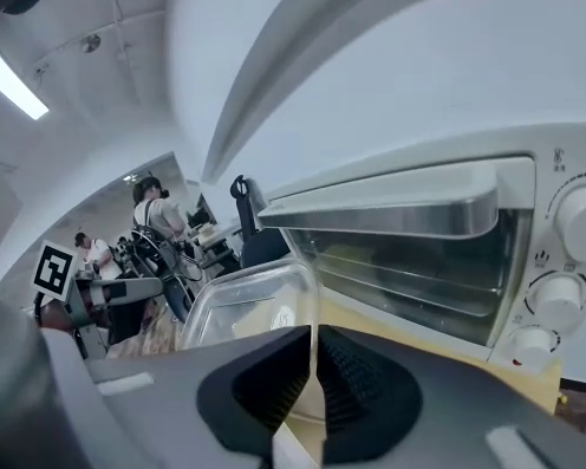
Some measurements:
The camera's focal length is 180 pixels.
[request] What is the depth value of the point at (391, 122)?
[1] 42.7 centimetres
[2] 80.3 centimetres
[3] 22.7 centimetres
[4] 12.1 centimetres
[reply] 1
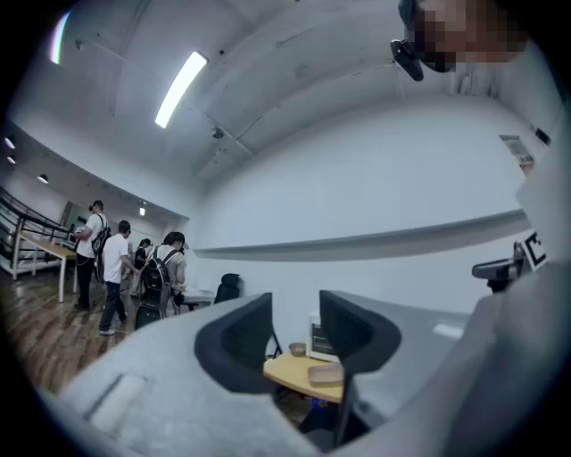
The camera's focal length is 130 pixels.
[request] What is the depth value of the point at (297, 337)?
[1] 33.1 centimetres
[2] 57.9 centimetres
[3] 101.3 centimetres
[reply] 3
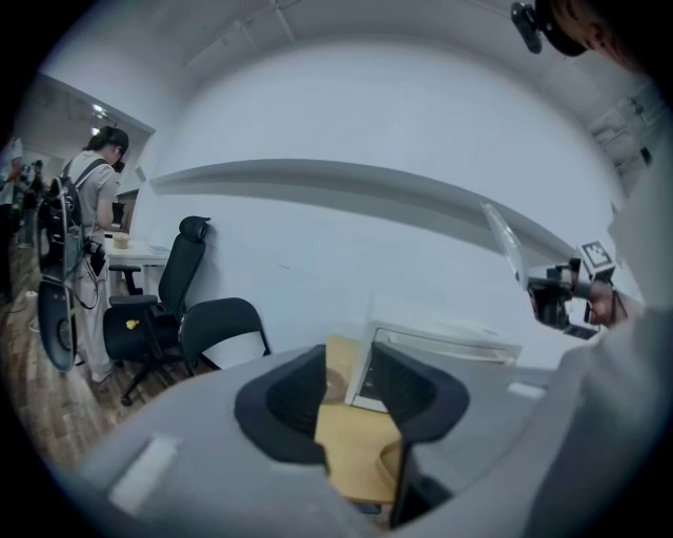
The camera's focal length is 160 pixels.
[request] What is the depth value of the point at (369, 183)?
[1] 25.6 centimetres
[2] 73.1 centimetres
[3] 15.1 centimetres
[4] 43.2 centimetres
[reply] 2
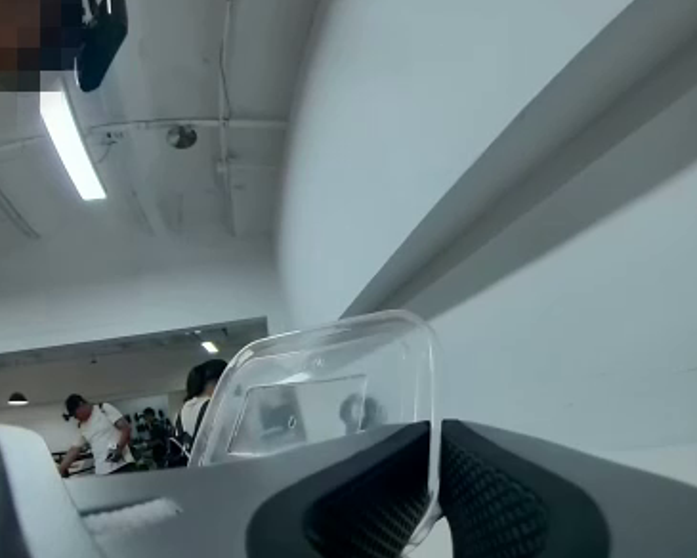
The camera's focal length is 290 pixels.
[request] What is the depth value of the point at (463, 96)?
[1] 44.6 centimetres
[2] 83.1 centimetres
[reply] 1
